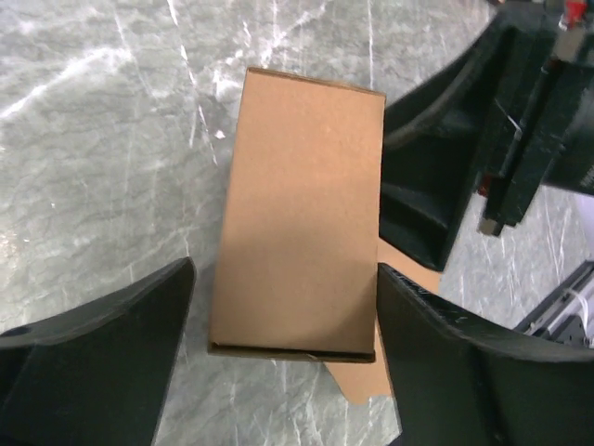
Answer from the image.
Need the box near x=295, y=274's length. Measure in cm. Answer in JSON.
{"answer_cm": 10.8}
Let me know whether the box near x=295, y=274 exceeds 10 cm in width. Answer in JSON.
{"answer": false}
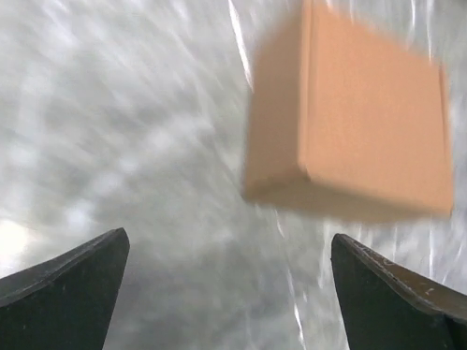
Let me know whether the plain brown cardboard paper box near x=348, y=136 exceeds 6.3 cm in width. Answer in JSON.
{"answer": true}
